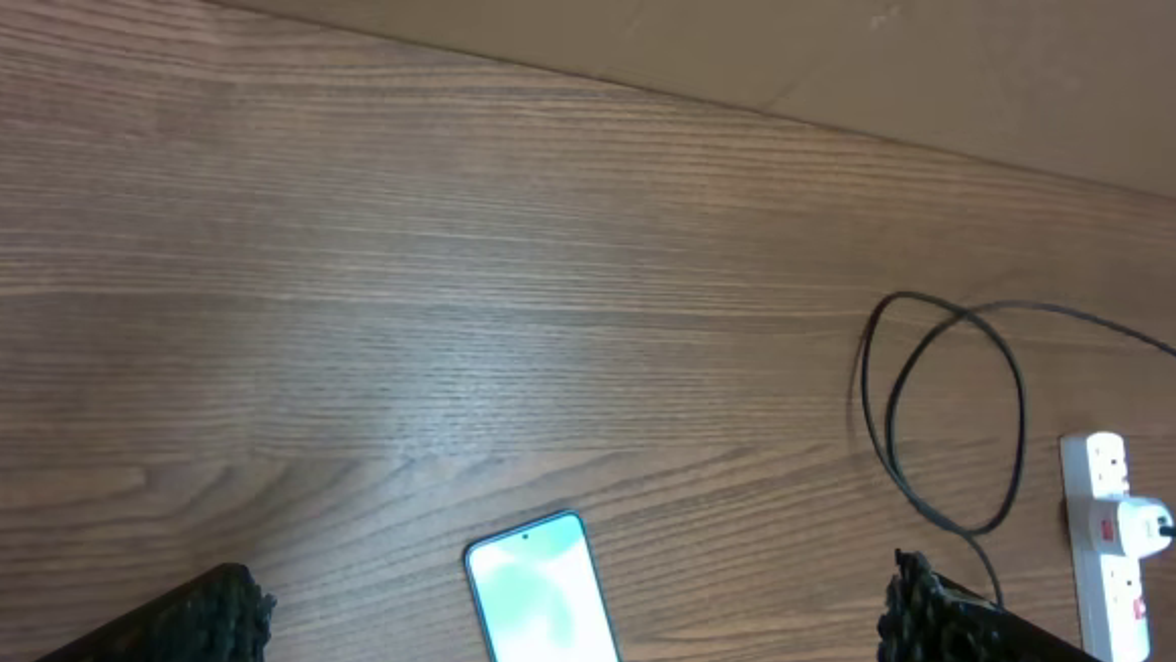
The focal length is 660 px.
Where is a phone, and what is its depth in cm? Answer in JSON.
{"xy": [531, 569], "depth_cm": 39.1}
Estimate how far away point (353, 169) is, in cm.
38.4
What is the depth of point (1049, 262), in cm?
63.8
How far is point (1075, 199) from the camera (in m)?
0.667
